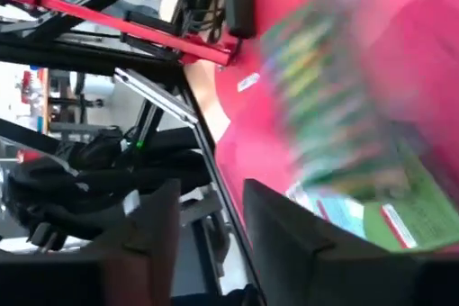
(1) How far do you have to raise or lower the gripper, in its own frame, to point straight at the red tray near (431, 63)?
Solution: Up: 4.0 centimeters.
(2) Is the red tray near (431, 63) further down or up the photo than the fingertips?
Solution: Up.
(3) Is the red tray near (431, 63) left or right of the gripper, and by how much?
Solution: Right: 13.7 centimeters.
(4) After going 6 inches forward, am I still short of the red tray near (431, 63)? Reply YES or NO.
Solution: NO.
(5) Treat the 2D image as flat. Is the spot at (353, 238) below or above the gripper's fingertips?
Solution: Below.
